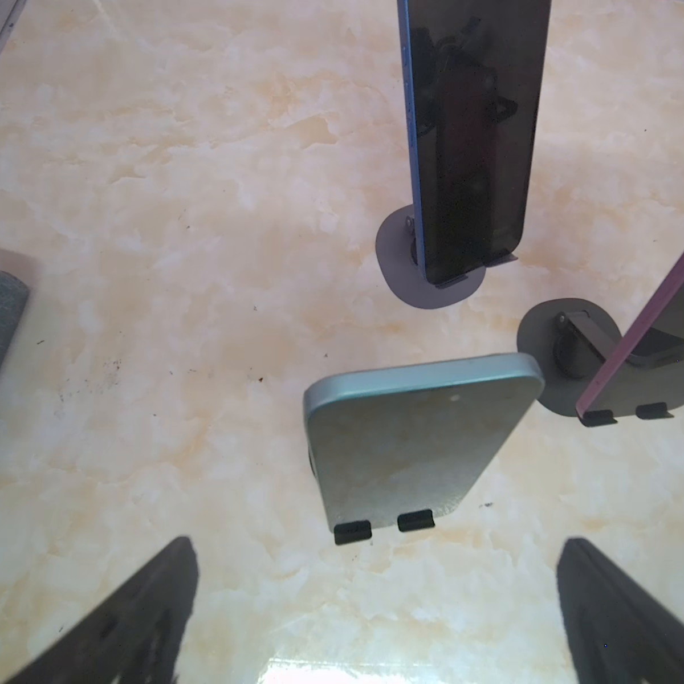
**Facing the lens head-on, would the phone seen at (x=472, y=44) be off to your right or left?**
left

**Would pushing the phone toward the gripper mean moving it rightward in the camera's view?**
no

